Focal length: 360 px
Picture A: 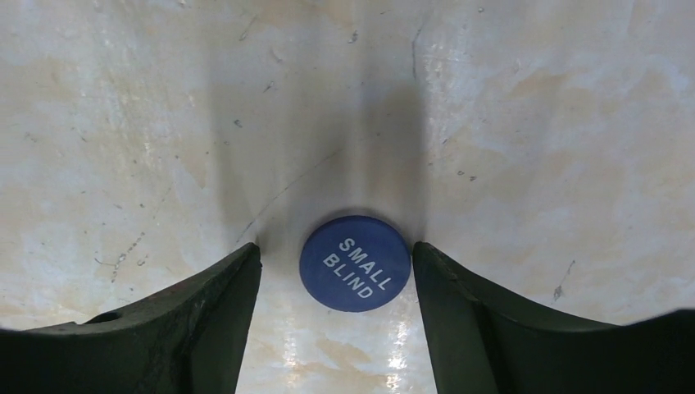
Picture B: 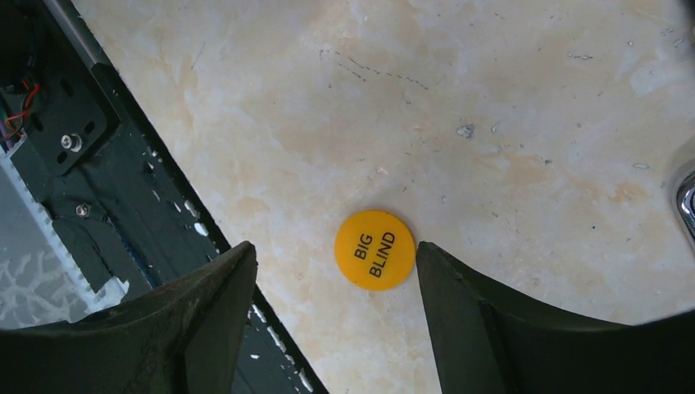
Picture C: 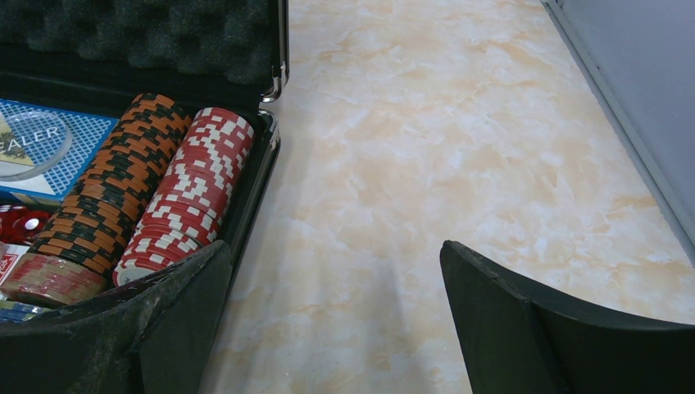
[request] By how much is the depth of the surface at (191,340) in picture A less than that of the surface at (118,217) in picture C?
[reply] 100 millimeters.
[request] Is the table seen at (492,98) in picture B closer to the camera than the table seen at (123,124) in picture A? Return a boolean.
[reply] False
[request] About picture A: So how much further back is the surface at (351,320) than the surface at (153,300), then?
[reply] Roughly 82 millimeters.
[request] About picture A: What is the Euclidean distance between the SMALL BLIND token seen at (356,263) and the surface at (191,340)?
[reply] Roughly 77 millimeters.
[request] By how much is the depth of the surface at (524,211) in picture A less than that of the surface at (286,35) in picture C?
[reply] 66 millimeters.
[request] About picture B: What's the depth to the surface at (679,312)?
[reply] Roughly 174 millimeters.
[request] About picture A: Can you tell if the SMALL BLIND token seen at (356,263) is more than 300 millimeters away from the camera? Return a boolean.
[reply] False
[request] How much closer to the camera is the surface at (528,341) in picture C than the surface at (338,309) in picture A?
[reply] 76 millimeters.
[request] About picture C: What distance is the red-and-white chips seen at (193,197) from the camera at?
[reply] Roughly 183 millimeters.
